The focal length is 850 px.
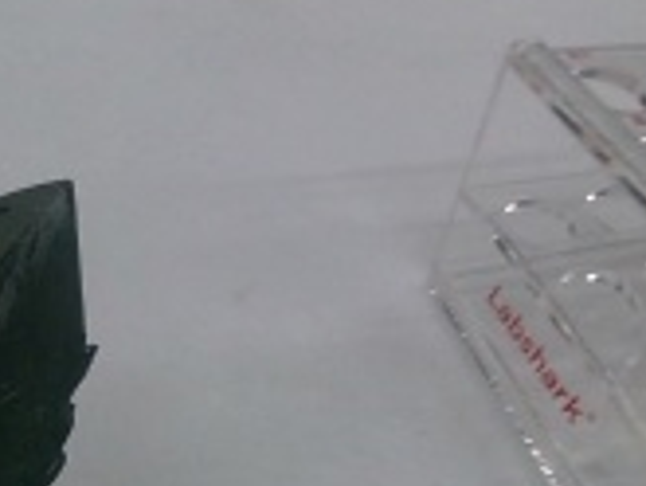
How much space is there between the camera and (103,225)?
8.81 inches

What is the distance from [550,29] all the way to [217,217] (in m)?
0.185

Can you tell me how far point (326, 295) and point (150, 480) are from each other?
0.068 m

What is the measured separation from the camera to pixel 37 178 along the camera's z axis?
0.232m

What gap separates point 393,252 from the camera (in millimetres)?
235

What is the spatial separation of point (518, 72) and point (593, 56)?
0.019 metres

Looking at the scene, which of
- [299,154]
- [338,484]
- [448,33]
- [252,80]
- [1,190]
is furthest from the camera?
[448,33]

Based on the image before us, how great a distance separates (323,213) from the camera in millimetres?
242

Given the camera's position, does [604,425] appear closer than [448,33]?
Yes

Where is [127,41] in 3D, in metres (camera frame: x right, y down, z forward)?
(-0.068, -0.070, 0.290)

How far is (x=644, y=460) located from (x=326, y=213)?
0.104 m

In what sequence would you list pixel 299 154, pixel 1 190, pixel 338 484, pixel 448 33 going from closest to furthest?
1. pixel 338 484
2. pixel 1 190
3. pixel 299 154
4. pixel 448 33

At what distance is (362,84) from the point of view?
0.965 feet

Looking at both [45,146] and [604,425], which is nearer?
[604,425]

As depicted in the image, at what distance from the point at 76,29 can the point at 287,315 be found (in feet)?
0.468

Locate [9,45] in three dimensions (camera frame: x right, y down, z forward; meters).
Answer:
(-0.104, -0.066, 0.275)

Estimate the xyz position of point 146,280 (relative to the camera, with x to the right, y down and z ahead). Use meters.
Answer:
(-0.044, 0.009, 0.213)

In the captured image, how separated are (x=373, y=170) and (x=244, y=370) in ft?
0.288

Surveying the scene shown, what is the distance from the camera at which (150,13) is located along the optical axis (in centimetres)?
30.5

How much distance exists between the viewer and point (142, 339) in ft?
0.653

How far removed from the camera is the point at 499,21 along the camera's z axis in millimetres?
344

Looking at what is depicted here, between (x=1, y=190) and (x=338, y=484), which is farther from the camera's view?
(x=1, y=190)

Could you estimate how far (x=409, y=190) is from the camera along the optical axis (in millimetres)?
257
